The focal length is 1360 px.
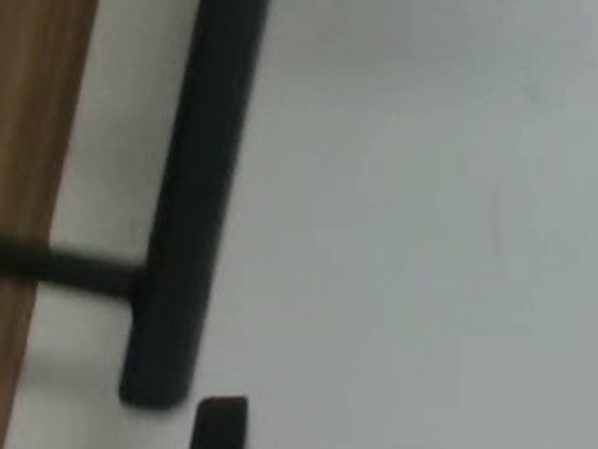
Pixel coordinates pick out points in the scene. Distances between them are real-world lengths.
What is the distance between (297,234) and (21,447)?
0.10m

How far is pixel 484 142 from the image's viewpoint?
37.5 centimetres

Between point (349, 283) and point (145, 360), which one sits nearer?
point (145, 360)

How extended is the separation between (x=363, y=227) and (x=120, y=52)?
3.38 inches

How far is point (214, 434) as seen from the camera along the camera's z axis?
0.16 meters

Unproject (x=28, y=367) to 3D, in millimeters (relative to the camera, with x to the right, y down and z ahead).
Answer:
(-76, 40, 382)

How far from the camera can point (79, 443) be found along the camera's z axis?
37.9cm

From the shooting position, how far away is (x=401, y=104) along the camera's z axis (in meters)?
0.38

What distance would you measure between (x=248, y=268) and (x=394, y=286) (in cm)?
4.1

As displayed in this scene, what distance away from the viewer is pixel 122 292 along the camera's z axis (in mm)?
314

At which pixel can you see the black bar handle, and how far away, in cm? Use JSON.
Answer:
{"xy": [216, 57], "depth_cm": 31.9}

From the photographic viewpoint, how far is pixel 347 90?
1.246 feet

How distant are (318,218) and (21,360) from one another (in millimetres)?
91

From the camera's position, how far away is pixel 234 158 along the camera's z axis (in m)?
0.32

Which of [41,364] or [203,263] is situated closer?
[203,263]

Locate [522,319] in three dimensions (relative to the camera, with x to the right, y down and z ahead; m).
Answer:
(0.061, 0.026, 0.370)

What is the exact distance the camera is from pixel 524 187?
0.37m
